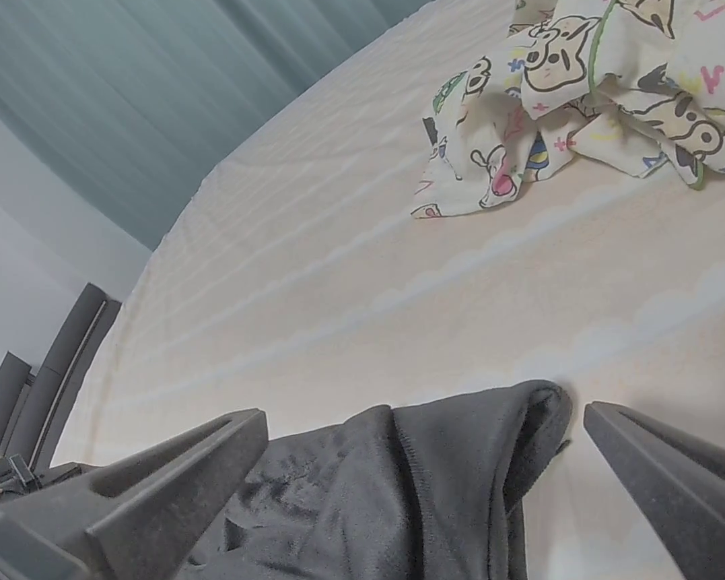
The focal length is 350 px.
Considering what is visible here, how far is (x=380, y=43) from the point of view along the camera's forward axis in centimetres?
81.7

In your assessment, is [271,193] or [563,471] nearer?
[563,471]

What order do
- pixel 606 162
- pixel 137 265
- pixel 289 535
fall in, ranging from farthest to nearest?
pixel 137 265 → pixel 289 535 → pixel 606 162

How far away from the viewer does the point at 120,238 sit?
2232 mm

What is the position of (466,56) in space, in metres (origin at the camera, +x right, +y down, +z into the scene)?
(0.129, -0.301, 0.377)

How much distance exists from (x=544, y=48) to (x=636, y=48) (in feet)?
0.158

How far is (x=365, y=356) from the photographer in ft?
0.718

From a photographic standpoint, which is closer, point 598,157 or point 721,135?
point 721,135

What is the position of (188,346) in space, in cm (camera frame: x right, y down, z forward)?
(-22.2, 7.5, 43.3)

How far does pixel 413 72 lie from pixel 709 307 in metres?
0.511

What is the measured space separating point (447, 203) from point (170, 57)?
1.841 meters

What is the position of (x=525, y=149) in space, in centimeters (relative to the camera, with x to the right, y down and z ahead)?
(10.1, -8.7, 19.0)

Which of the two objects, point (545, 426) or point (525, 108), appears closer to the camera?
point (545, 426)

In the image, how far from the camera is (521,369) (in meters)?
0.146

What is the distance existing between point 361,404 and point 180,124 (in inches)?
78.00

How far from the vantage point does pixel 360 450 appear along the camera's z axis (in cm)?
16.4

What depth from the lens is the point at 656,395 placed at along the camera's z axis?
0.101 metres

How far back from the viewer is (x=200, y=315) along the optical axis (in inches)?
18.18

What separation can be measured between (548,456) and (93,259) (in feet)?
8.910

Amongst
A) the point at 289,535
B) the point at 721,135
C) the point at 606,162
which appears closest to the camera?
the point at 721,135

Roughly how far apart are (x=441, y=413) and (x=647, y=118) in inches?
6.65

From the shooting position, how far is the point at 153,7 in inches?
46.57

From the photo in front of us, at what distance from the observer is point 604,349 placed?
0.124 meters
